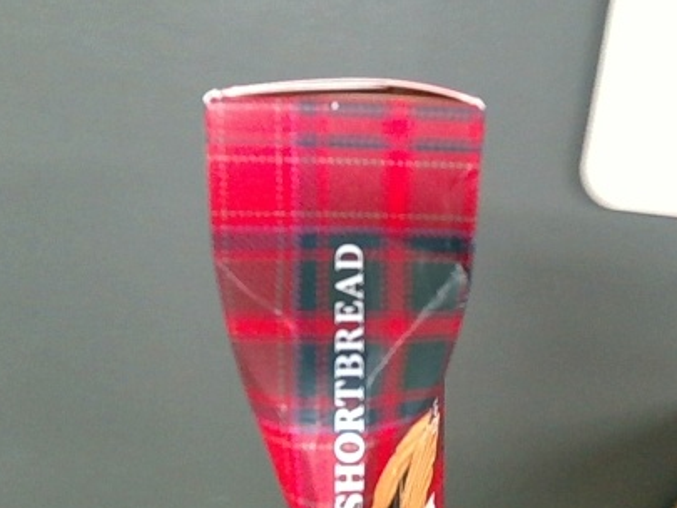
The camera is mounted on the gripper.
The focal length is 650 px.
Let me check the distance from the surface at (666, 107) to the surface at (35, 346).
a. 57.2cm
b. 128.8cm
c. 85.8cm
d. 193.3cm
a. 57.2cm

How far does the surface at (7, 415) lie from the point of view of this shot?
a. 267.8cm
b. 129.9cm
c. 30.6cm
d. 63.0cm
d. 63.0cm

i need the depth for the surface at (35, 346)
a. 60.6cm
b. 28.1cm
a. 60.6cm

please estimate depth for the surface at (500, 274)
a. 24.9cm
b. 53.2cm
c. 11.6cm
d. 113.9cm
b. 53.2cm

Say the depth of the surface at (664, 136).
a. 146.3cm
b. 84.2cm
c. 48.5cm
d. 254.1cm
c. 48.5cm

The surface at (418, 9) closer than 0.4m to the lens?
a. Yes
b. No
b. No

